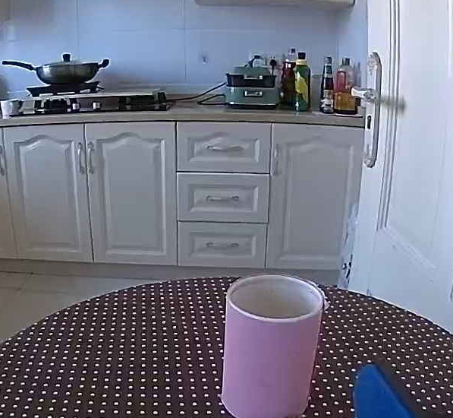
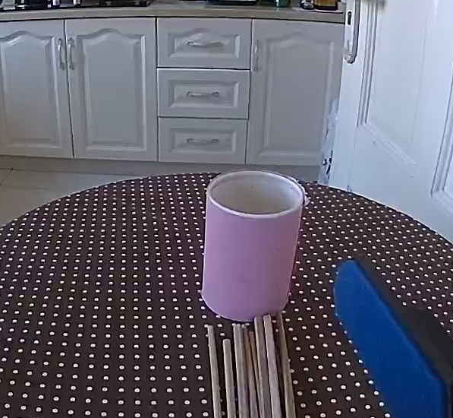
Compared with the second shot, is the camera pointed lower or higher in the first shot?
higher
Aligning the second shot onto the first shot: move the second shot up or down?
down
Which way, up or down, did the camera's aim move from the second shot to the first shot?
up
